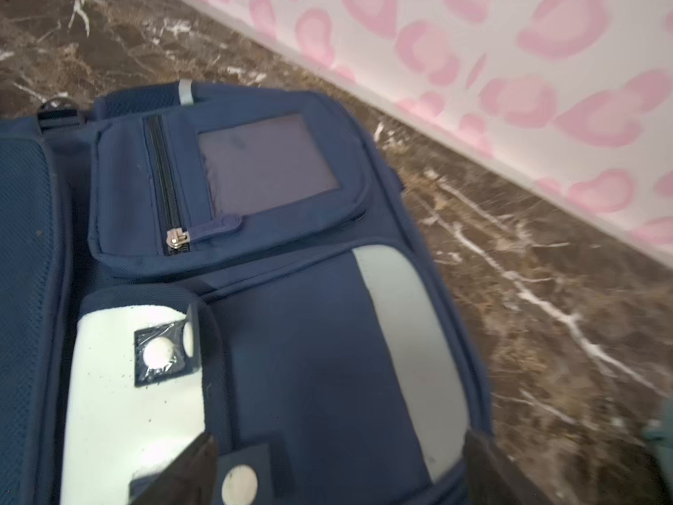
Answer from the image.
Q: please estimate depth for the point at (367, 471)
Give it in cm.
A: 14.8 centimetres
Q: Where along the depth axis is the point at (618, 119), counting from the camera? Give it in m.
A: 0.284 metres
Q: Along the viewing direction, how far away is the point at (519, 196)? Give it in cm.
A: 33.1 centimetres
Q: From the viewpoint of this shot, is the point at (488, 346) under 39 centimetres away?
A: yes
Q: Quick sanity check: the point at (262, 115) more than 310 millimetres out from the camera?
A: no
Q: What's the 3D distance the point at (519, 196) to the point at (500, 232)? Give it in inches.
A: 2.2 inches
